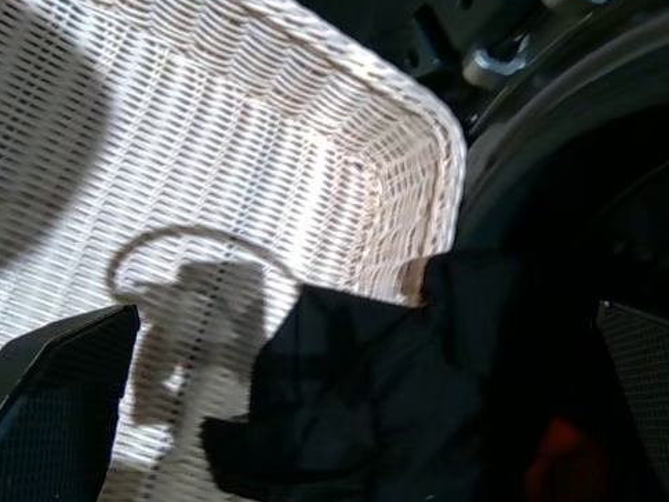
Operator: From the camera, how far is the spot at pixel (x=3, y=461)?
Robot: From where the picture was taken, the spot at pixel (x=3, y=461) is about 66 mm away.
Operator: Please report the distance between the lens and the spot at pixel (x=331, y=425).
Robot: The depth of the spot at pixel (x=331, y=425) is 279 mm.
Operator: The spot at pixel (x=451, y=299) and the spot at pixel (x=4, y=382): which of them is farther from the lens?
Robot: Of the spot at pixel (x=451, y=299) and the spot at pixel (x=4, y=382), the camera is farther from the spot at pixel (x=451, y=299).
